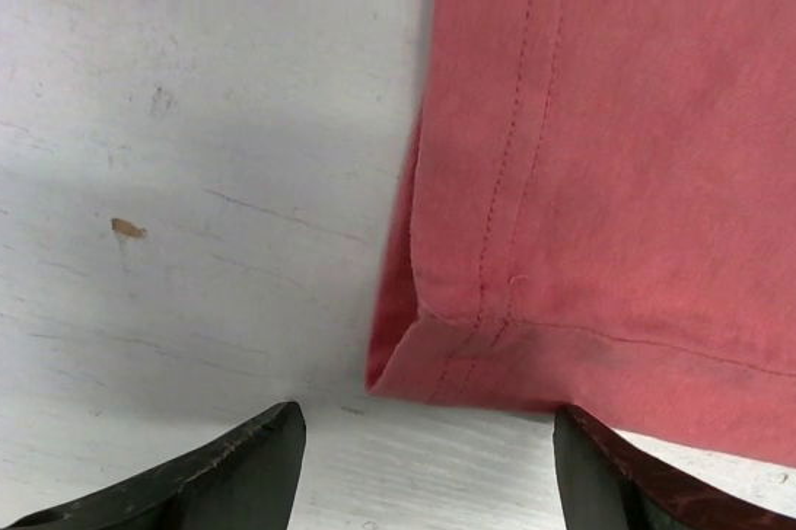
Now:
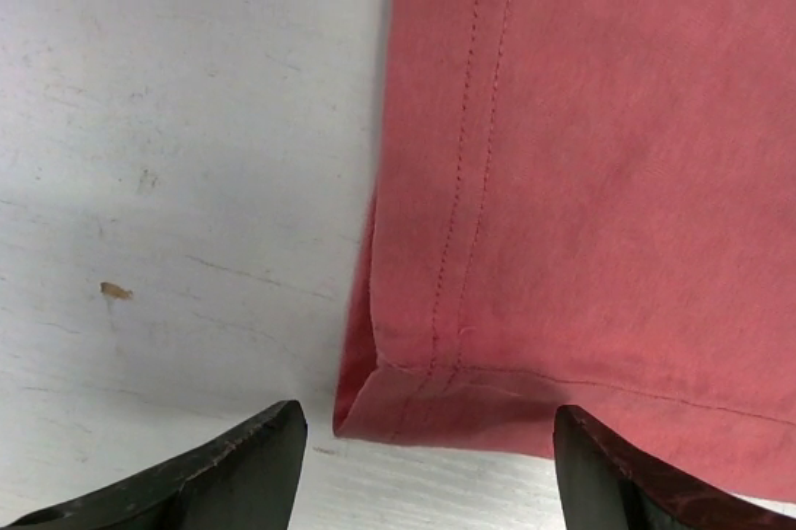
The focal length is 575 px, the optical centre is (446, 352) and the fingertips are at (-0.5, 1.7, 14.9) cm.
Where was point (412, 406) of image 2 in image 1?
[455, 362]
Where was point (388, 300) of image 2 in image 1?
[431, 243]
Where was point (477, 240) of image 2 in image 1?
[533, 176]
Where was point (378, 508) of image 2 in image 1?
[408, 474]
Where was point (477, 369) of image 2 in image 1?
[528, 322]
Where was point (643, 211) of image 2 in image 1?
[725, 146]
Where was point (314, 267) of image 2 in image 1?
[347, 205]
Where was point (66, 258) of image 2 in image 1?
[72, 189]
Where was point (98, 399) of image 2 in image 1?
[110, 349]
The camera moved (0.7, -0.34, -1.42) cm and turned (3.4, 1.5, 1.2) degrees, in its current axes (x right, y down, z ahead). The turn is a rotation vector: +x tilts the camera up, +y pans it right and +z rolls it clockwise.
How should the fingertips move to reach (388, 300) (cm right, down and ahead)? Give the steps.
Match in image 1: (431, 243)
Lens distortion: small
Corrected for the turn = (431, 243) rotated by (-3.4, -1.5, -1.2) degrees = (414, 278)
Parallax in x = 414 − 388 = 26 px
Pixels from centre = 414 − 446 = -32 px
Depth = (focal length × move right − pixels from centre × move ahead) / parallax = (575 × 0.7 − (-32) × (-1.42)) / 26 = (402.5 − 45.44) / 26 = 357.06 / 26 = 13.7 cm
Right of the camera = (x − centre x) × depth / focal length = (388 − 446) × 13.7 / 575 = -1.4 cm
Down from the camera = (y − centre y) × depth / focal length = (300 − 352) × 13.7 / 575 = -1.2 cm
From the fingertips = (right, down, depth) − fingertips = (-1.4, -1.2, 13.7) − (-0.5, 1.7, 14.9) = (-0.9, -2.9, -1.2) cm
Would the fingertips close on that exact spot? no
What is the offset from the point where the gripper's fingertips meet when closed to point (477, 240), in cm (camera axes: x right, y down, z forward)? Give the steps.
Match in image 1: (533, 176)
Lens distortion: small
Corrected for the turn = (533, 176) rotated by (-3.4, -1.5, -1.2) degrees = (513, 212)
Parallax in x = 513 − 477 = 36 px
Pixels from centre = 513 − 446 = 67 px
Depth = (focal length × move right − pixels from centre × move ahead) / parallax = (575 × 0.7 − 67 × (-1.42)) / 36 = (402.5 − (-95.14)) / 36 = 497.64 / 36 = 13.8 cm
Right of the camera = (x − centre x) × depth / focal length = (477 − 446) × 13.8 / 575 = 0.7 cm
Down from the camera = (y − centre y) × depth / focal length = (240 − 352) × 13.8 / 575 = -2.7 cm
From the fingertips = (right, down, depth) − fingertips = (0.7, -2.7, 13.8) − (-0.5, 1.7, 14.9) = (1.2, -4.4, -1.1) cm
Would the fingertips close on that exact spot? no
